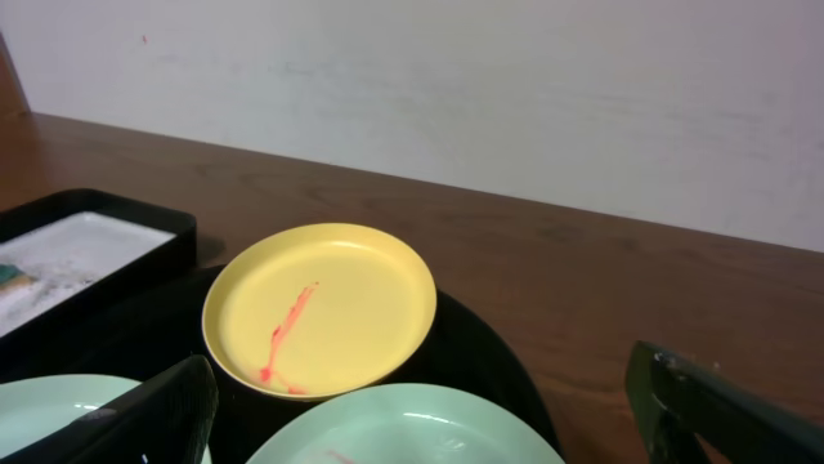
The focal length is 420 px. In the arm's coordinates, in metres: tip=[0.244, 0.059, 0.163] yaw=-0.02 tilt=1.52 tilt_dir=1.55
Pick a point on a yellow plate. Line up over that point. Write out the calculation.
Yellow plate: at (330, 282)
Going straight down, the gripper lands: below the image
Error right in the image ≈ -0.064 m
Error up in the image ≈ 0.240 m
Image right, in the arm's axes = (cos(yaw), sin(yaw)) = (cos(-0.02), sin(-0.02)) = (1.000, -0.020)
Image up, in the arm's axes = (-sin(yaw), cos(yaw)) = (0.020, 1.000)
Move = error right × image right + error up × image up = -0.064 × (1.000, -0.020) + 0.240 × (0.020, 1.000) = (-0.059, 0.241) m
Target = tip + move = (0.244, 0.059) + (-0.059, 0.241) = (0.185, 0.300) m
Length of the move = √((-0.059)² + 0.241²) = 0.248 m
Lined up to begin with (within 0.02 m)? 0.248 ≥ 0.02, so no
